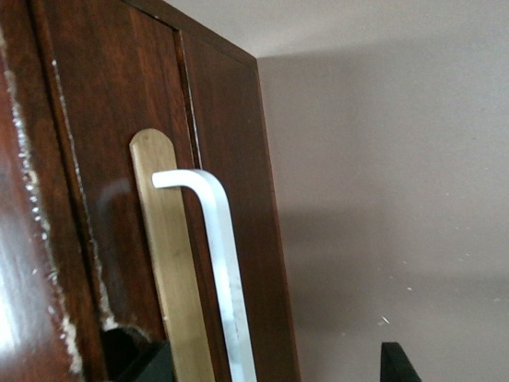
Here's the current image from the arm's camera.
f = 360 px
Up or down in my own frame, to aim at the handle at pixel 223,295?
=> up
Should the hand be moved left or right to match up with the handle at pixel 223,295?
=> left
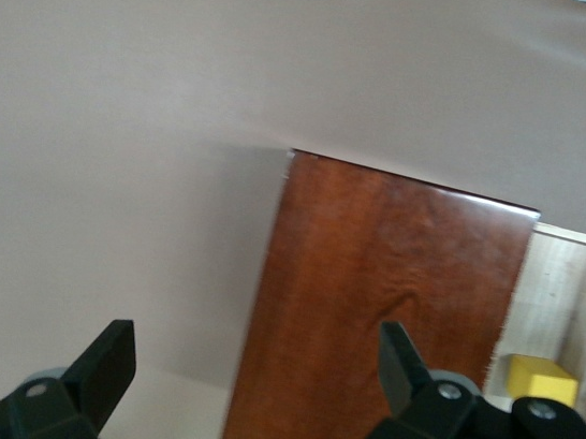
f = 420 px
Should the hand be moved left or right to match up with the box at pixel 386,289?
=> right
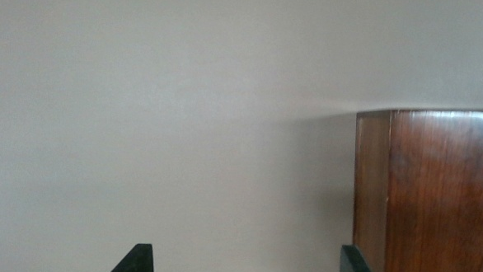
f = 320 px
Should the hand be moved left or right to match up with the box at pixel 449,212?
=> right
